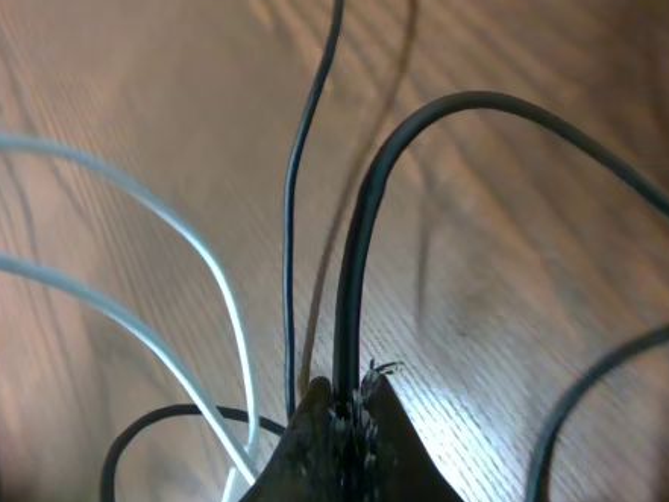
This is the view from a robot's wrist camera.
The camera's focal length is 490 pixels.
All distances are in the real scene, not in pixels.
| Euclidean distance point column 213, row 96 to point column 651, row 296 | 9.4 inches |
| closer one (point column 64, row 445, point column 213, row 96) | point column 213, row 96 |
| point column 222, row 483 camera distance | 10.0 inches |
